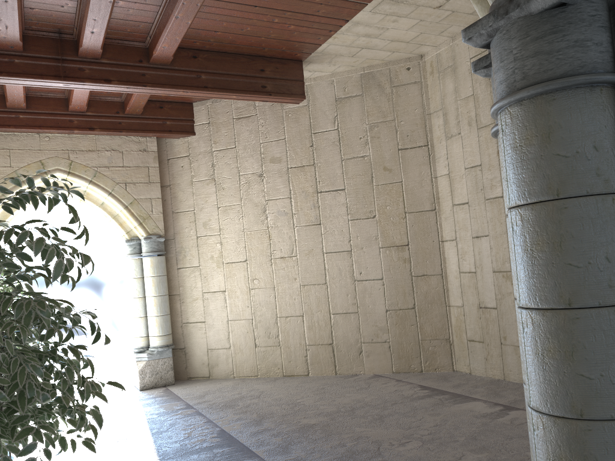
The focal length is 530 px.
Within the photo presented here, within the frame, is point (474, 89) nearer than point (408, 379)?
Yes

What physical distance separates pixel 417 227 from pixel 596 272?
180 inches

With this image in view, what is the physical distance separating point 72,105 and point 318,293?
3.31m

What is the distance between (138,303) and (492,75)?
550 centimetres

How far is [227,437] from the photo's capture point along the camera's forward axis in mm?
3964

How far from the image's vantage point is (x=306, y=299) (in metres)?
6.00

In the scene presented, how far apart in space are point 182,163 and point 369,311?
9.45ft

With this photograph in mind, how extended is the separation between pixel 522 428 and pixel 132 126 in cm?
502

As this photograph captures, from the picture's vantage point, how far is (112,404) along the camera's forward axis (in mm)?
5454

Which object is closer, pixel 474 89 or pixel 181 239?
pixel 474 89

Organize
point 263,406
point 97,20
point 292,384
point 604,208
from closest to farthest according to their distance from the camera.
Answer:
1. point 604,208
2. point 97,20
3. point 263,406
4. point 292,384

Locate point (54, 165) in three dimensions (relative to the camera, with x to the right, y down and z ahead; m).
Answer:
(-2.77, -0.98, 5.82)

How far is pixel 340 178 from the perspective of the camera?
5.88m

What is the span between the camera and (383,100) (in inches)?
226

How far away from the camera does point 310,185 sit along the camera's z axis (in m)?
5.98

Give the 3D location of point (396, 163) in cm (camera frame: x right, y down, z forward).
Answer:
(95, -98, 569)

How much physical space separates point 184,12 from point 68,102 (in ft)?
8.14

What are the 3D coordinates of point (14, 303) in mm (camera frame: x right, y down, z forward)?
(-890, 146, 1617)

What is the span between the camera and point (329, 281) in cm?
592

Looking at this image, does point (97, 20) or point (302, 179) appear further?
point (302, 179)

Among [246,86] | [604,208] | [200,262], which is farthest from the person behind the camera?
[200,262]

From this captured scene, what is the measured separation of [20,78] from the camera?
427 centimetres

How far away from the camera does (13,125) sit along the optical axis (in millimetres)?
5544
